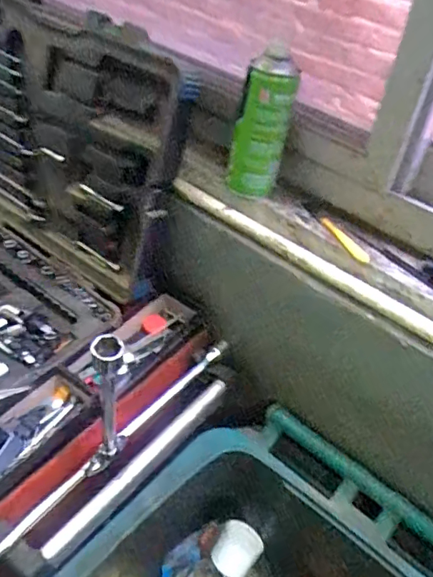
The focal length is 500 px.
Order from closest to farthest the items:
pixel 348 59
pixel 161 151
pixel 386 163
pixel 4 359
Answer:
pixel 386 163 → pixel 4 359 → pixel 161 151 → pixel 348 59

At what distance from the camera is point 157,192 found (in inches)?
27.53

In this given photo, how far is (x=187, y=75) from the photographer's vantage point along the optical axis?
630 mm

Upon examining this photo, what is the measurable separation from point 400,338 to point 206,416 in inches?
11.99

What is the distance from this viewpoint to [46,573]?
566mm

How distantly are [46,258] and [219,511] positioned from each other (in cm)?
49.0

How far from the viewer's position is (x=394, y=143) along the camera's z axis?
57.5 cm

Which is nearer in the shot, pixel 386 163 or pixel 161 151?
pixel 386 163

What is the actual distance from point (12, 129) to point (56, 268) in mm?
241

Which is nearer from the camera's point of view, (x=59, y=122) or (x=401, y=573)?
(x=401, y=573)

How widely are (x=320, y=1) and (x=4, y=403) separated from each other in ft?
5.147

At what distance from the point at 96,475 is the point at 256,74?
1.758ft

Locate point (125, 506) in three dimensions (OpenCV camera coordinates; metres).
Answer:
(-0.114, 0.274, 0.632)

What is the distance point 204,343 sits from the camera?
0.784 m

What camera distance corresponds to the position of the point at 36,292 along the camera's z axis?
808mm

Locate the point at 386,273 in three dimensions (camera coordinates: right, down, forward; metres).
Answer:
(0.199, -0.017, 0.587)

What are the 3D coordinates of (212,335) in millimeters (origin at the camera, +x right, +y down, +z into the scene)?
(-6, 74, 788)

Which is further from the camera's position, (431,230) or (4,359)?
(4,359)

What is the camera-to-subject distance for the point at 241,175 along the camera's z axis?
652mm

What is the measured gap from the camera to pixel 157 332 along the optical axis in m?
0.771

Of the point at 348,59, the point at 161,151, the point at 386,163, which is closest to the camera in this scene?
the point at 386,163

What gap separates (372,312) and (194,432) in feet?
0.998

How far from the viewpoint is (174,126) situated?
714mm
